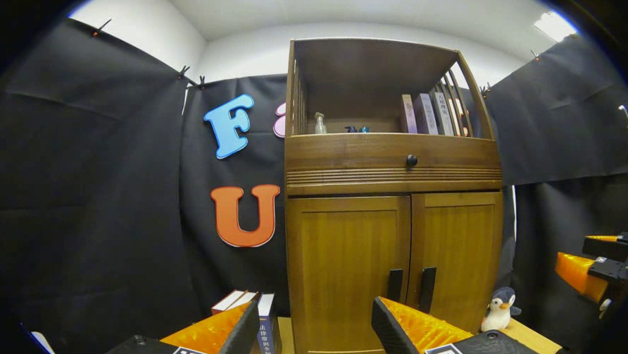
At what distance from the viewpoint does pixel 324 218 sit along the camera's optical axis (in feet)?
1.534

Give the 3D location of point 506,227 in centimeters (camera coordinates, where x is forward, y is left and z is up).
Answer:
(92.5, -112.6, -28.6)

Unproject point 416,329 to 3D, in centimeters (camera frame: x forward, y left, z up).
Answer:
(8.6, -5.6, -9.2)

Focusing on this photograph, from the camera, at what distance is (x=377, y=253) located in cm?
44.7

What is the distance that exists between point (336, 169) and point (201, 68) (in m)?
1.627

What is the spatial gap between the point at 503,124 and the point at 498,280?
3.516ft

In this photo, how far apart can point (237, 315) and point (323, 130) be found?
78.5 cm

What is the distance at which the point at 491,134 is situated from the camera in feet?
1.538

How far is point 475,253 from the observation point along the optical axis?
41.8 cm

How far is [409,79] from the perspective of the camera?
747 mm

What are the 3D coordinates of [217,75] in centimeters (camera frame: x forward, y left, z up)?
(126.9, 63.9, 78.6)

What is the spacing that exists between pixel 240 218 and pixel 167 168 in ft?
1.395

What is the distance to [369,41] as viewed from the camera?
1.859 ft

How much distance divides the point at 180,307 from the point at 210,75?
160.2cm

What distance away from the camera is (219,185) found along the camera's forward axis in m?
0.969

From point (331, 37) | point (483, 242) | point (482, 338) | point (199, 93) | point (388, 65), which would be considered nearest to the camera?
point (482, 338)

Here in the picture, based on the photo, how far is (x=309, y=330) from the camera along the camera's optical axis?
43.2 cm

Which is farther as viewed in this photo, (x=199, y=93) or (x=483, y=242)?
(x=199, y=93)

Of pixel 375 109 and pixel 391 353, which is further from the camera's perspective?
pixel 375 109

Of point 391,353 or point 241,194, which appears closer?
point 391,353

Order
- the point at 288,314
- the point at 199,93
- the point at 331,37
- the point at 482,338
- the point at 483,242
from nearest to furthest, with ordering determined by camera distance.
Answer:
the point at 482,338, the point at 483,242, the point at 331,37, the point at 288,314, the point at 199,93

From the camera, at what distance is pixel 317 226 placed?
466 millimetres

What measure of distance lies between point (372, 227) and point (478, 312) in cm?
44.3
